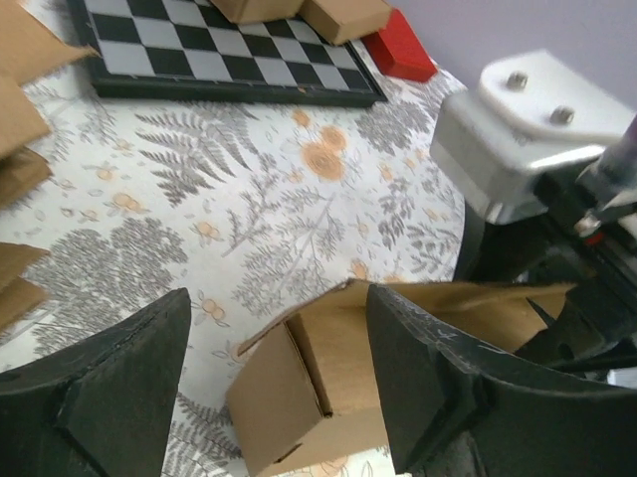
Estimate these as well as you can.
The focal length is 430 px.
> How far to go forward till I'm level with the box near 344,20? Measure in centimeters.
Looks like 42.3 centimeters.
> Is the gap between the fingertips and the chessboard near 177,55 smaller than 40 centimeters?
yes
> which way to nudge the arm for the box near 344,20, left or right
I'm going with right.
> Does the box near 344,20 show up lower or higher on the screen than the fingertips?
The box near 344,20 is higher in the photo.
